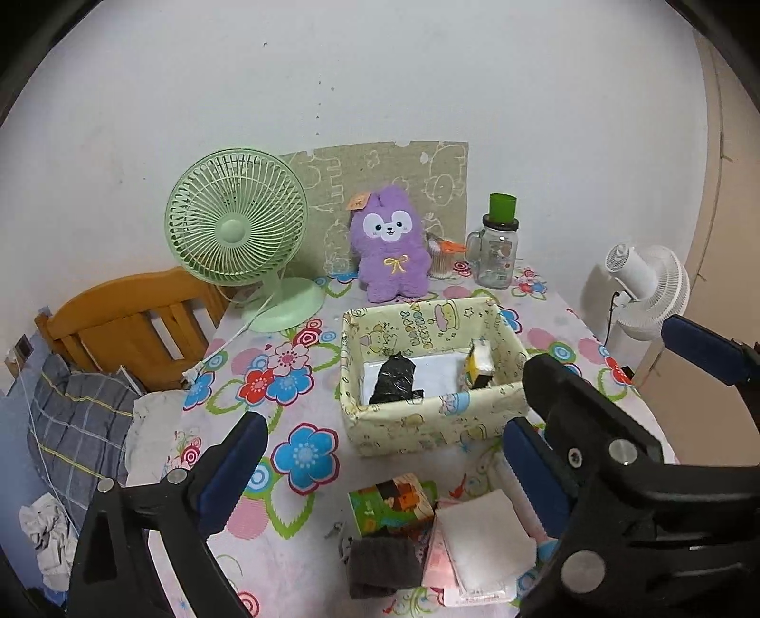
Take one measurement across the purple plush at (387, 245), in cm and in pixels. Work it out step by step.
Physical size ≈ 13.9 cm
Edge pixels: (355, 253), (424, 236)
Size in the image = √((424 - 355)² + (253 - 236)²) = 71 px
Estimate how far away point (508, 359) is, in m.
0.316
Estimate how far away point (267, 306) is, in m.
0.531
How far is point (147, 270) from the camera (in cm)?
55.8
